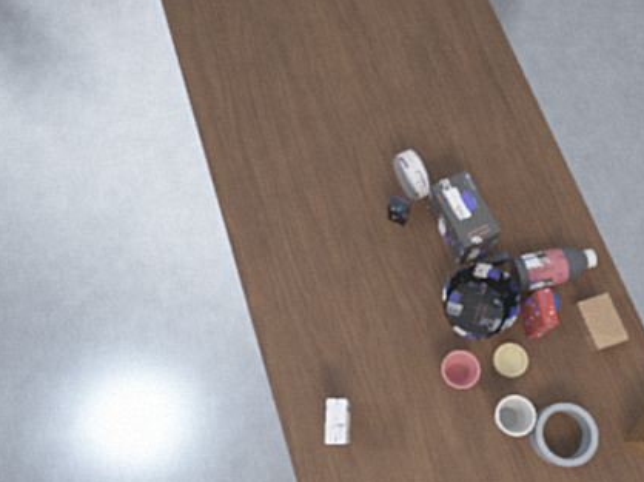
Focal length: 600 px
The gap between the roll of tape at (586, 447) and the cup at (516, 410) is 15 millimetres.
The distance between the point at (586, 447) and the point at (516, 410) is 117 millimetres.
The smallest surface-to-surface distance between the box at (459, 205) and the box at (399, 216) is 38 millimetres.
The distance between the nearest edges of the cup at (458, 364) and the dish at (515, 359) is 41 millimetres.
